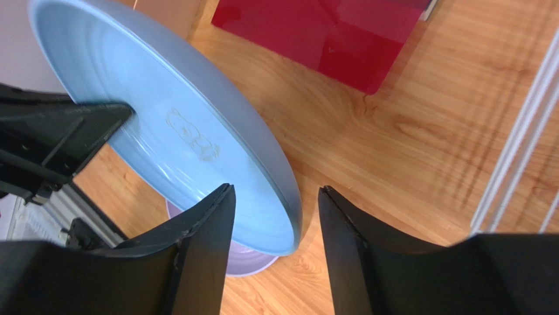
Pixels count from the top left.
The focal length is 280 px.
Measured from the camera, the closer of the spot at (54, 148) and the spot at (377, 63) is the spot at (54, 148).
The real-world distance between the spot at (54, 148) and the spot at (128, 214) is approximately 292 mm.
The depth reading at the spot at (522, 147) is 242 mm.
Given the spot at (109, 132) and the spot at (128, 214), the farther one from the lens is the spot at (128, 214).
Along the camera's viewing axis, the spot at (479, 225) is 258 mm out.
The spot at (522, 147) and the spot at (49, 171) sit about 395 mm from each other.
